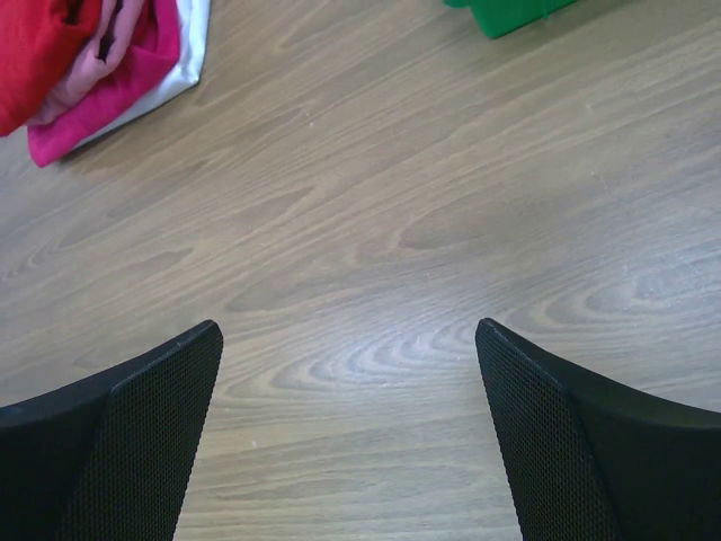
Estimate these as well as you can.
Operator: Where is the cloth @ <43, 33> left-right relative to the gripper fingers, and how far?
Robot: Left 24.4 centimeters
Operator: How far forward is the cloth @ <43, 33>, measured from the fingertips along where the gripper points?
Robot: 28.8 centimeters
